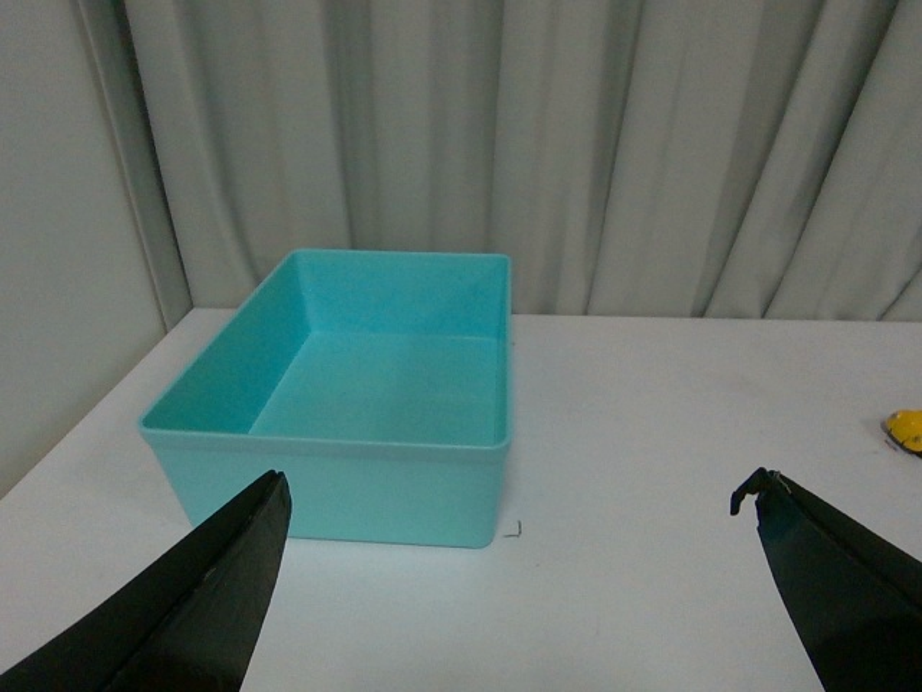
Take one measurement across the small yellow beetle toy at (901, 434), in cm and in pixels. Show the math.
Physical size ≈ 3.5 cm
Edge pixels: (901, 410), (901, 449)
Size in pixels = 449 − 410 = 39 px
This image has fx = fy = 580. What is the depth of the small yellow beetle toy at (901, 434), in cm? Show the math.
Distance from the camera = focal length × physical size ÷ size in pixels = 580 × 3.5 ÷ 39 = 52.1 cm
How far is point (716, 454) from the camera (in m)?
0.501
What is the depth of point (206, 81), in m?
0.562
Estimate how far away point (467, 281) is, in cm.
61.3
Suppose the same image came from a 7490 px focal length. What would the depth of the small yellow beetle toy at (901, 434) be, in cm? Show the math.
Distance from the camera = focal length × physical size ÷ size in pixels = 7490 × 3.5 ÷ 39 = 672.2 cm
